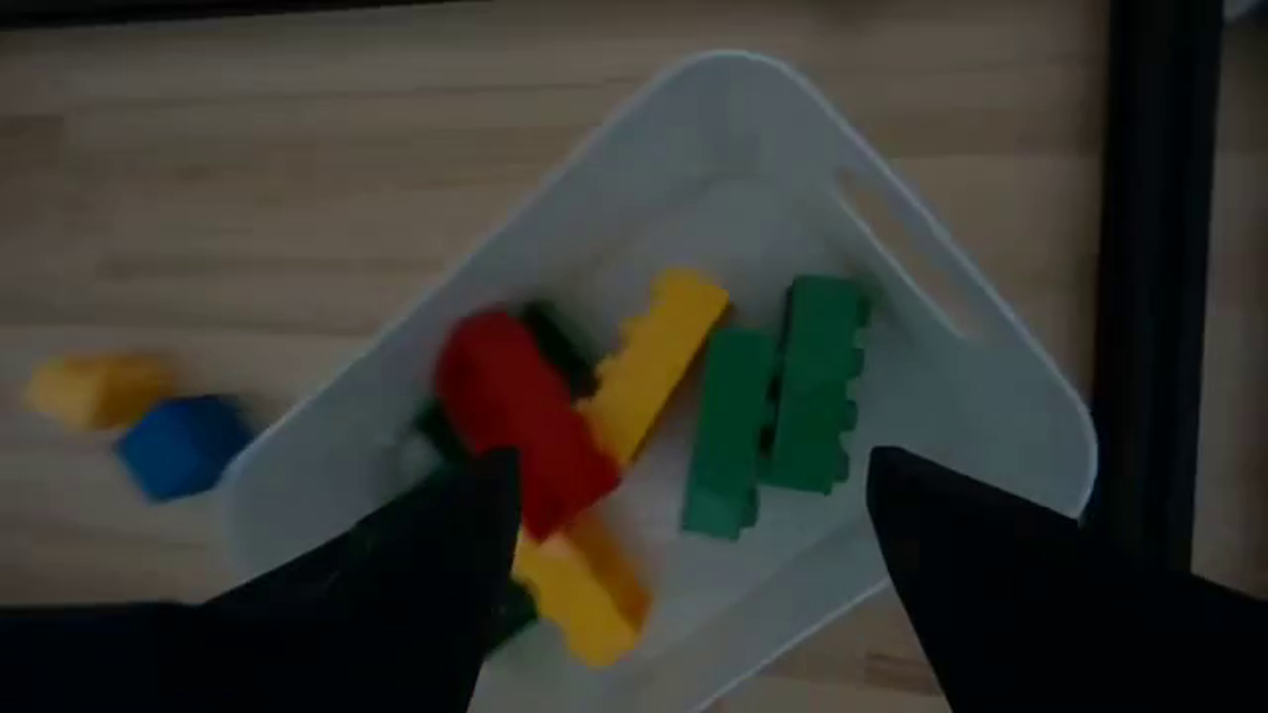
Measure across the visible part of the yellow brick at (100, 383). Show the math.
Real size ≈ 2.9 cm
Edge pixels: (100, 355), (100, 428)
Apparent size = 428 - 355 = 73 px
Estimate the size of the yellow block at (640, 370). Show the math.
Real size ≈ 6.1 cm
Edge pixels: (597, 440), (700, 275)
Apparent size = √((700 - 597)² + (440 - 275)²) = 195 px
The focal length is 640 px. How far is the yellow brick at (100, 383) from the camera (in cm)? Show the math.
Distance from the camera = focal length × real size / apparent size = 640 × 2.9 / 73 = 25.4 cm
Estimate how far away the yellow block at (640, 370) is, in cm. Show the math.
Distance from the camera = focal length × real size / apparent size = 640 × 6.1 / 195 = 20.0 cm
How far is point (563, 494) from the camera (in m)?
0.187
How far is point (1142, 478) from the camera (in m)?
0.195
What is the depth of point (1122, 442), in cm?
19.6
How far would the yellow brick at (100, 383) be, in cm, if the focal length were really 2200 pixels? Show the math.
Distance from the camera = focal length × real size / apparent size = 2200 × 2.9 / 73 = 87.4 cm
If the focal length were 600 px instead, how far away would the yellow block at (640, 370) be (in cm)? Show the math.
Distance from the camera = focal length × real size / apparent size = 600 × 6.1 / 195 = 18.8 cm
